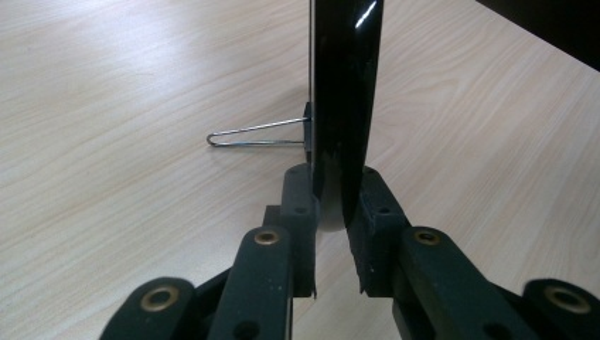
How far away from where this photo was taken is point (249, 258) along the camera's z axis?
65mm

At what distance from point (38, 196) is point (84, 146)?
4.0cm

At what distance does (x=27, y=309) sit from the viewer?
0.491ft

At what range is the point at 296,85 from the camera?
27.0 cm

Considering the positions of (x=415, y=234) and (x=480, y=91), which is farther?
(x=480, y=91)

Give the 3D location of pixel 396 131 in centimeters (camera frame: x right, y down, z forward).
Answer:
(8.2, -3.3, 26.1)

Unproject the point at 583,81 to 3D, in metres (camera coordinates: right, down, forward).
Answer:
(0.335, -0.105, 0.361)

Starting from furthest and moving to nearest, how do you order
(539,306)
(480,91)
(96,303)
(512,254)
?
(480,91)
(512,254)
(96,303)
(539,306)

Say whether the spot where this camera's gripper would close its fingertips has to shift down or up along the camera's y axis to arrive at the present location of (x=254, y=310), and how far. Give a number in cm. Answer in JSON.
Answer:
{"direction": "down", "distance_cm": 1.6}

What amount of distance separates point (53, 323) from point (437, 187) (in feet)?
0.819

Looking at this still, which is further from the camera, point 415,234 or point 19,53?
point 19,53

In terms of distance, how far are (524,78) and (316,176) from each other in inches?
14.67

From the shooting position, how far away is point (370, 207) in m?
0.081

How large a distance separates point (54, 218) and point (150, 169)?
58 millimetres

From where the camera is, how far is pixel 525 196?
0.246m

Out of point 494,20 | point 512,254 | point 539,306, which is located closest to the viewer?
point 539,306

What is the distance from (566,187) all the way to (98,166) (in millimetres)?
363

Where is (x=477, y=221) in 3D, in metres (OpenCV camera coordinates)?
(0.131, 0.038, 0.225)

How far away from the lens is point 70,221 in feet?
0.573

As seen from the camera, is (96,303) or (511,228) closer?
(96,303)

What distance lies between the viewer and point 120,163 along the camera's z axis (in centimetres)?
20.0

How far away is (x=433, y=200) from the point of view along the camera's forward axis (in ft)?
0.750

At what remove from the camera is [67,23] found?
262 mm

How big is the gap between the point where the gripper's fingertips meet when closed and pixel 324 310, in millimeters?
94

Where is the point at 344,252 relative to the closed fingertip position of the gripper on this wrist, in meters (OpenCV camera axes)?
(0.018, 0.045, 0.080)

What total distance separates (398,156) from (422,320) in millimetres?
192

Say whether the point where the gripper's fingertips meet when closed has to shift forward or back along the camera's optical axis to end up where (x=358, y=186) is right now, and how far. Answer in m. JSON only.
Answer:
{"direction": "back", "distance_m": 0.029}
